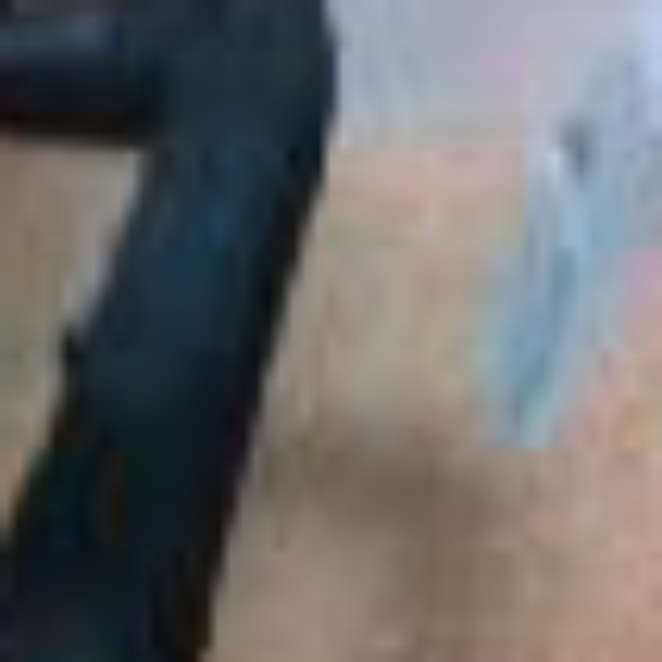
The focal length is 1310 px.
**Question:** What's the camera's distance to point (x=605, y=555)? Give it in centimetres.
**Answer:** 33.2 centimetres

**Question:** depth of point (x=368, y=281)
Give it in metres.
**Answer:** 0.411 metres

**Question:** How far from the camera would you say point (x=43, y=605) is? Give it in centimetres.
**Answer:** 15.6 centimetres

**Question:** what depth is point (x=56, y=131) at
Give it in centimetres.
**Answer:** 25.8 centimetres

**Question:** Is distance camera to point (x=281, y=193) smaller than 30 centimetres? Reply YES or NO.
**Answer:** YES

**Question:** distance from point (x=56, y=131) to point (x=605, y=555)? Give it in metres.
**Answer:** 0.173 metres

